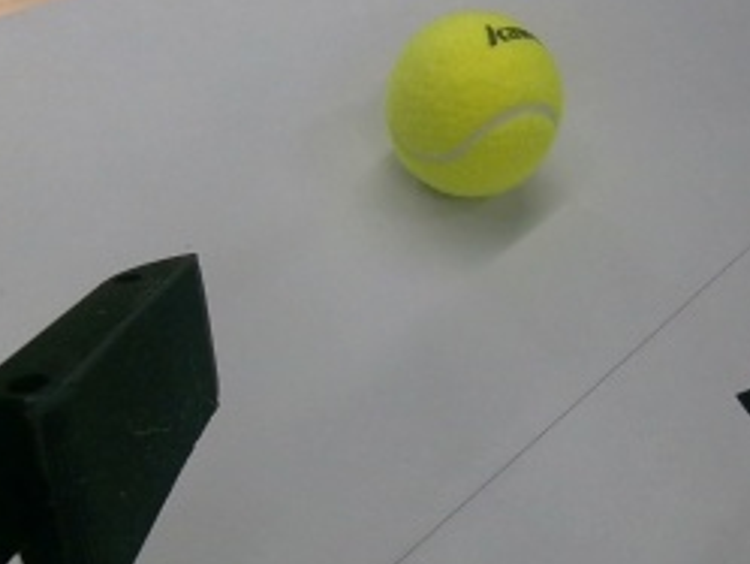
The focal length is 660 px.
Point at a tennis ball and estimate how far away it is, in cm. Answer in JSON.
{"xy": [474, 82], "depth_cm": 21.6}
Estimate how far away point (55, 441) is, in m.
0.065
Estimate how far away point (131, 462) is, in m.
0.077
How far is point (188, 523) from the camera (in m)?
0.187
